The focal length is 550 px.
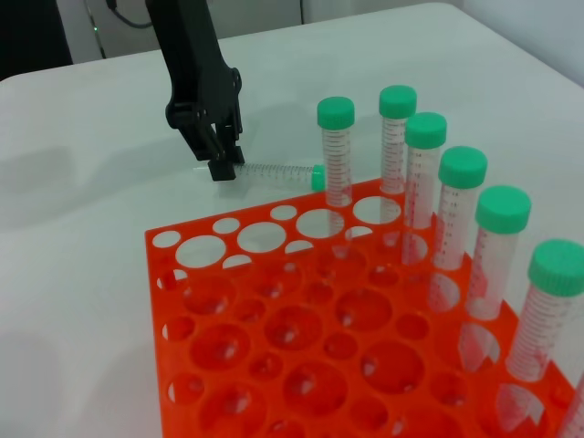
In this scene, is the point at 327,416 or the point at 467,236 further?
the point at 467,236

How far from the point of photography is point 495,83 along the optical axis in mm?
588

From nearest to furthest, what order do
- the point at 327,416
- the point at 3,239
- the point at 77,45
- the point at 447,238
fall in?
the point at 327,416
the point at 447,238
the point at 3,239
the point at 77,45

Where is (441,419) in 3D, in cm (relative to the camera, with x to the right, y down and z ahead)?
(6.1, 8.5, 23.9)

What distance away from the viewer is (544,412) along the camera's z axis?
0.233 meters

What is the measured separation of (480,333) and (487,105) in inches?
13.74

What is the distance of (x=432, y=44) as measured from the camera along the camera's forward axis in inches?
26.75

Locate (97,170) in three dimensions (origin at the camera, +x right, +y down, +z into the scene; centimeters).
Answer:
(-18.4, -4.7, 50.9)

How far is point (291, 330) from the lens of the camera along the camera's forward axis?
11.29 inches

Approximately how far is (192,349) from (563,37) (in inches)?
20.27

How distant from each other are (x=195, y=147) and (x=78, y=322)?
160mm

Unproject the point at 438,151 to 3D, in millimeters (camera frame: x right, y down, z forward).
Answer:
(75, -37, 295)

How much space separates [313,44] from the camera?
0.708m

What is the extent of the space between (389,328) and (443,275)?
0.047 metres

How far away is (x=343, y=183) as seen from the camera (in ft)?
1.117

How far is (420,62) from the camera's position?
0.643m

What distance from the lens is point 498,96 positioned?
56.6cm

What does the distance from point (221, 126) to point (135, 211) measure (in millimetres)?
100

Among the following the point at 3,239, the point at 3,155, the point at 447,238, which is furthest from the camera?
the point at 3,155

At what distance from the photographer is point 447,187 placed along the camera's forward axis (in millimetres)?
266

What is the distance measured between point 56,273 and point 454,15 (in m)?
0.600

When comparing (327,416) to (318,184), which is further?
(318,184)

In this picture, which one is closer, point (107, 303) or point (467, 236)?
point (467, 236)
